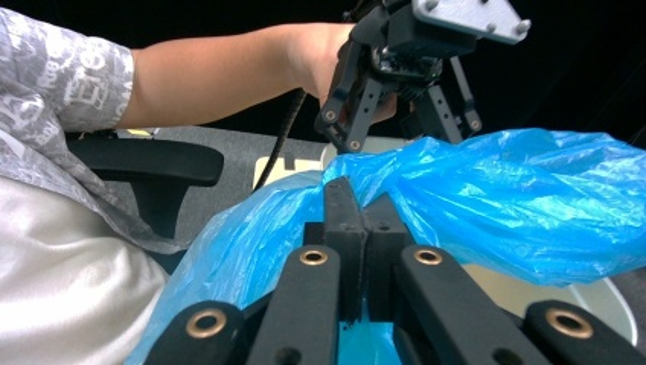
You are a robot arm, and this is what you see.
line length the spot at (319,47) to the bag near (518,198) (mm): 178
camera depth of the spot at (67,329) (mm): 286
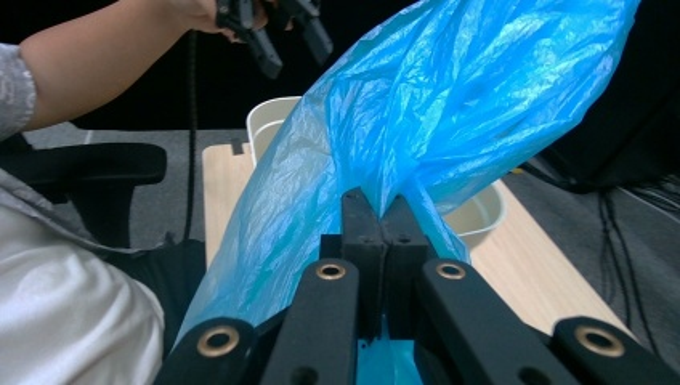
line length the black office chair near (87,170) to the blue bag near (449,105) (mm): 575
camera depth of the spot at (80,300) (mm): 360
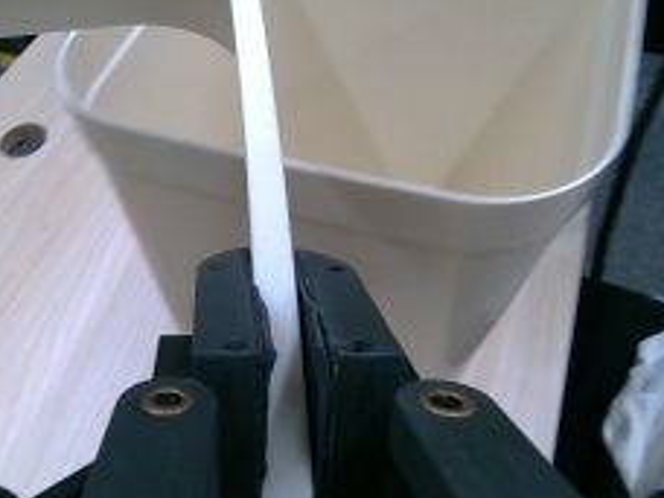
line length the bin near (417,115) to the spot at (109,222) (mm): 308
camera depth of the spot at (33,391) (mm): 437
